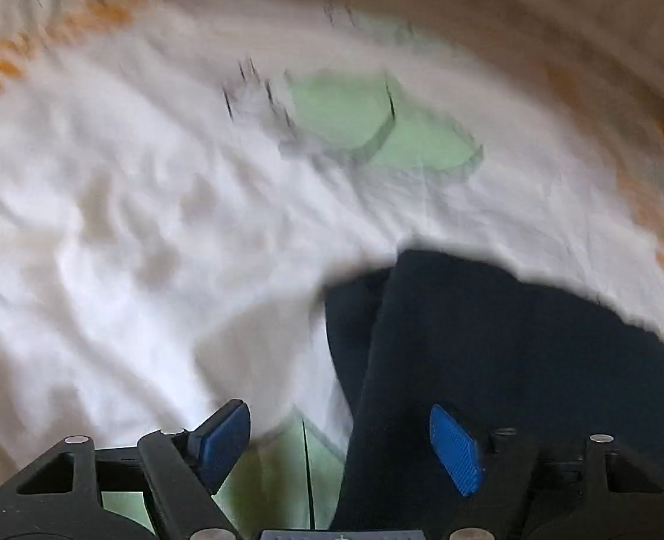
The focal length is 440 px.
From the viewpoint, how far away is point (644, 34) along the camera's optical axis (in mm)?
866

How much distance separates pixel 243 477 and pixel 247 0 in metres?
0.739

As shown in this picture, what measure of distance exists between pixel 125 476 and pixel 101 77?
0.361m

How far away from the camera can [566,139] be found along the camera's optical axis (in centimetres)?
57.3

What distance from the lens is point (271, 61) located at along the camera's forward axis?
46.8cm

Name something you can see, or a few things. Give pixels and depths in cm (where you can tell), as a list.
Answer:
- bedsheet [97, 246]: 20.0 cm
- dark garment [551, 363]

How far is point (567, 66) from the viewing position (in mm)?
957

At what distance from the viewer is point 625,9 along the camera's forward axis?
0.843 m

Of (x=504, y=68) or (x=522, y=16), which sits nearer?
(x=504, y=68)

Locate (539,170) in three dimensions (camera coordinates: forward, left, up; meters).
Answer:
(0.467, -0.243, 0.122)

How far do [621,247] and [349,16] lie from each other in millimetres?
612

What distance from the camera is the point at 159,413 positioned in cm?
14.9

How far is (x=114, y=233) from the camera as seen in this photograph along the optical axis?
8.33 inches

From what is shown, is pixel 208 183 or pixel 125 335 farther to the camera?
pixel 208 183

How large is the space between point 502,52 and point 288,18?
20.66 inches

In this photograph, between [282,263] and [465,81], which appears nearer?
[282,263]

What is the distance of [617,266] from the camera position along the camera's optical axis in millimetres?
365

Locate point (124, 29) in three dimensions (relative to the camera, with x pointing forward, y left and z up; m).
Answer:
(0.446, 0.261, 0.309)
